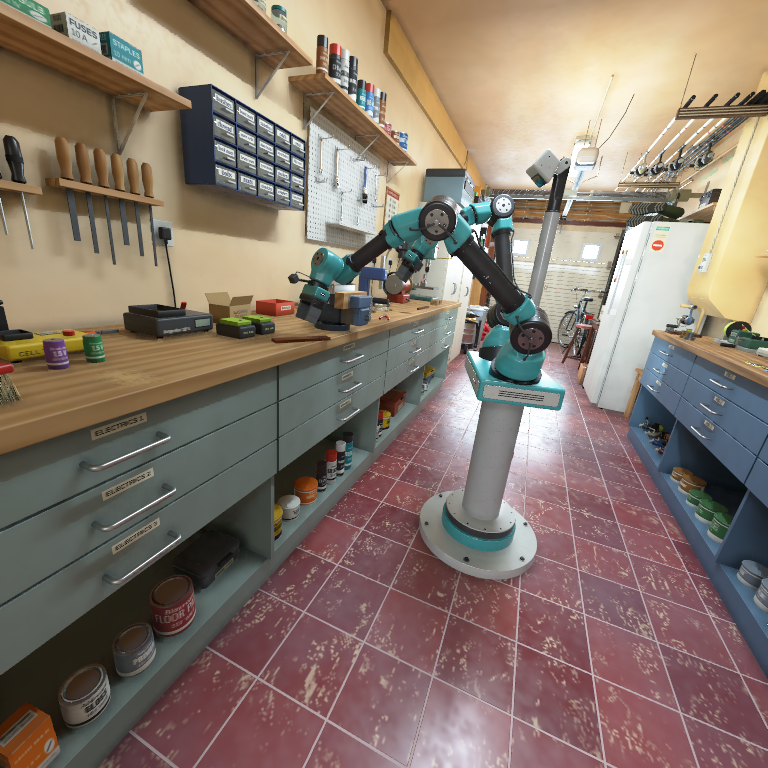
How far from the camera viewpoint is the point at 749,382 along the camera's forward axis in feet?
4.979

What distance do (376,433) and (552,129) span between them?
12.895ft

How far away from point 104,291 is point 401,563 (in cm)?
145.7

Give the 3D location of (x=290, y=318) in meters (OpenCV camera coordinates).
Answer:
(-0.424, -0.297, 1.611)

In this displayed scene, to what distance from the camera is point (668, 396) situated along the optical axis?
7.460 feet

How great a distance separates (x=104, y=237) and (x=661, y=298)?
3.940 meters

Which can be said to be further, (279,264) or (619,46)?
(619,46)

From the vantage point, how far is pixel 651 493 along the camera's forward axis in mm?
2180

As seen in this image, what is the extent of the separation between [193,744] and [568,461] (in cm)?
239.7

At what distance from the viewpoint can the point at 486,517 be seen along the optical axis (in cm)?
157.2

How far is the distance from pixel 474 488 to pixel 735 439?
3.752ft

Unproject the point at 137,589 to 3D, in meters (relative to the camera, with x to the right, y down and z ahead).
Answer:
(-0.798, 0.665, 1.149)

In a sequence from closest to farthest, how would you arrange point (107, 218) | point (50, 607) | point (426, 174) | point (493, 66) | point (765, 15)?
point (50, 607) → point (107, 218) → point (765, 15) → point (493, 66) → point (426, 174)

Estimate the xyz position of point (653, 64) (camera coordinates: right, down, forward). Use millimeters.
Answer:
(1940, -2300, 2555)

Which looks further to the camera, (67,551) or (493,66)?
(493,66)

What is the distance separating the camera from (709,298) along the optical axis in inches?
103.08

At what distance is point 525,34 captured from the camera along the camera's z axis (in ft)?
7.796

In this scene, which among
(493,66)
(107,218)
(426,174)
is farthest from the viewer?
(426,174)

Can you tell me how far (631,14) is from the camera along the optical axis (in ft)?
6.933

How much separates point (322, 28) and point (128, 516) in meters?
2.321

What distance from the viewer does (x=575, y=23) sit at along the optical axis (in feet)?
7.320

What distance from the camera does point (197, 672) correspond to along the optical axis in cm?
102.8

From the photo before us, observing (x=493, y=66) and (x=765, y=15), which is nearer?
(x=765, y=15)
